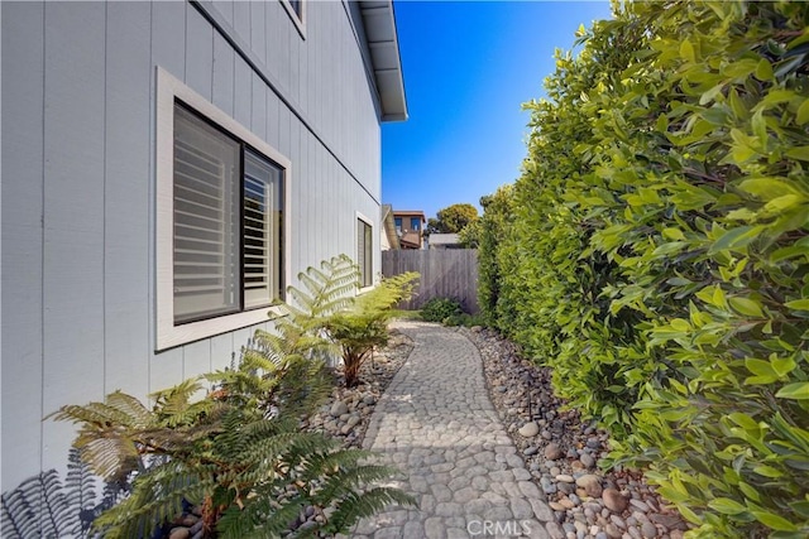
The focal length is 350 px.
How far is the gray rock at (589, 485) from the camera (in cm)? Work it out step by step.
Edge pixels: (576, 486), (602, 486)
Actual size ≈ 15.0 cm
Apparent size = 602 - 576 = 26 px
Depth = focal length × actual size / apparent size = 350 × 15.0 / 26 = 201.9 cm
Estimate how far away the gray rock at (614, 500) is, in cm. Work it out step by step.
Edge pixels: (602, 500), (627, 500)
Actual size ≈ 13.5 cm
Apparent size = 627 - 602 = 25 px
Depth = focal length × actual size / apparent size = 350 × 13.5 / 25 = 189.0 cm
